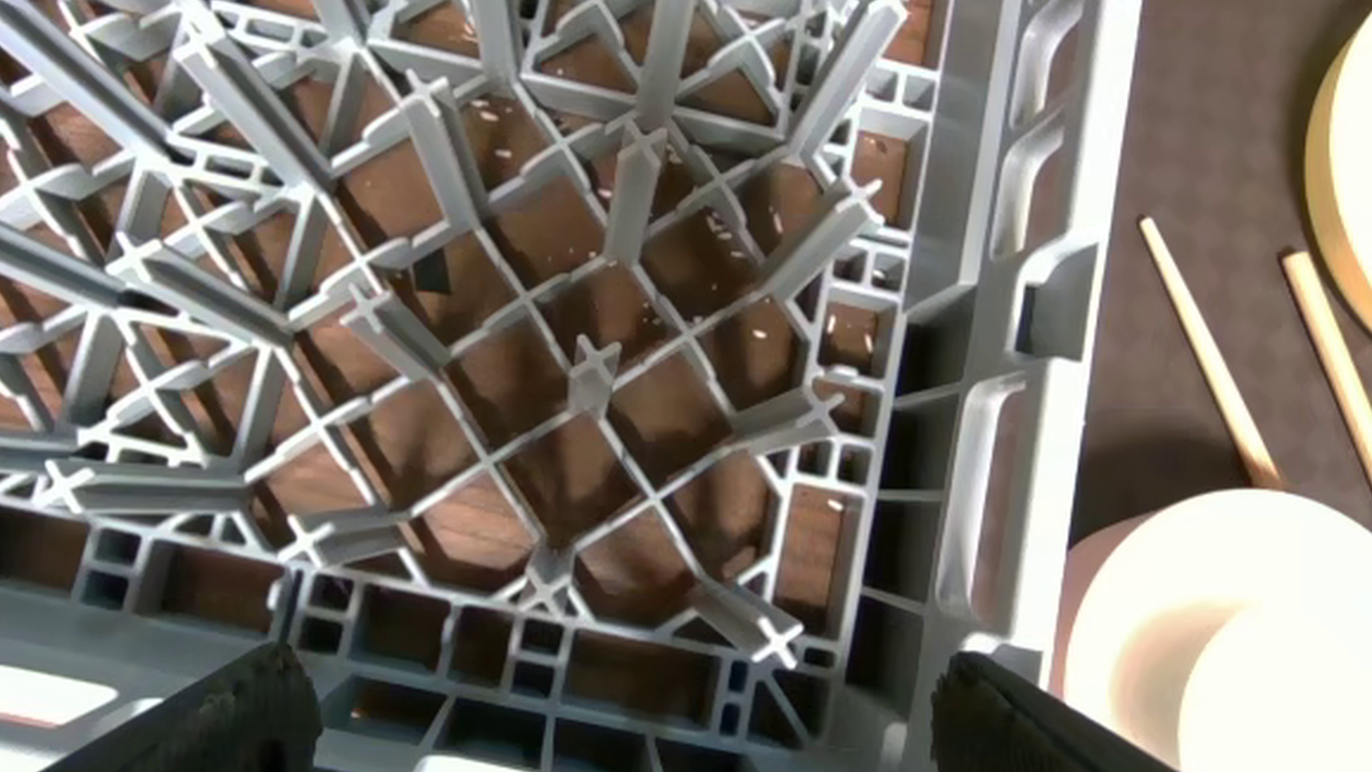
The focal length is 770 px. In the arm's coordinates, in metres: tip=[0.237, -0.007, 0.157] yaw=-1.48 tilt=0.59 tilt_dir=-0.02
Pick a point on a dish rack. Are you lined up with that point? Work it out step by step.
Dish rack: at (267, 378)
Going straight down, the gripper lands at: (581, 581)
Error right in the image ≈ -0.104 m
Error up in the image ≈ 0.065 m
Image right, in the arm's axes = (cos(yaw), sin(yaw)) = (cos(-1.48), sin(-1.48)) = (0.091, -0.996)
Image up, in the arm's axes = (-sin(yaw), cos(yaw)) = (0.996, 0.091)
Move = error right × image right + error up × image up = -0.104 × (0.091, -0.996) + 0.065 × (0.996, 0.091) = (0.055, 0.109) m
Goal = tip + move = (0.237, -0.007) + (0.055, 0.109) = (0.292, 0.102) m
Length of the move = √(0.055² + 0.109²) = 0.122 m
Lined up (within 0.02 m)? 0.122 ≥ 0.02, so no
